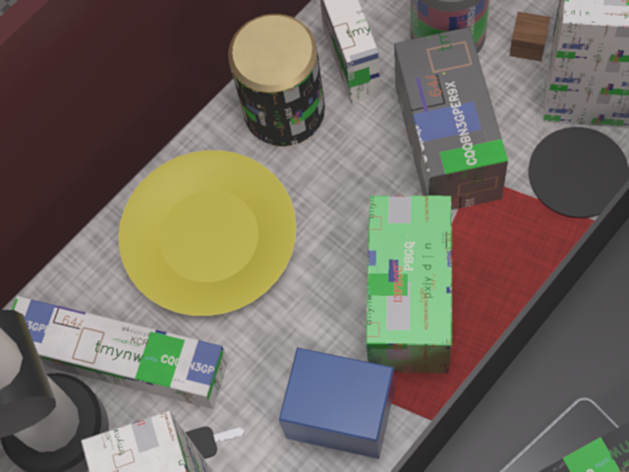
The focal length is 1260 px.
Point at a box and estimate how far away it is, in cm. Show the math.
Location: (409, 283)
Edge pixels: (408, 196), (408, 372)
Span in pixels = 372 - 196 = 176 px
Real span ≈ 14.4 cm
Distance = focal length · real span / span in pixels = 1260 · 14.4 / 176 = 103.1 cm
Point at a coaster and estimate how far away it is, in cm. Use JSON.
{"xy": [577, 171], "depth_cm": 109.5}
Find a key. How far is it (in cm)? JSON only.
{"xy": [210, 440], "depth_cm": 103.0}
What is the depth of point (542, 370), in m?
1.032
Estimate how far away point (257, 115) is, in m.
1.080
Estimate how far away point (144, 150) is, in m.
1.317
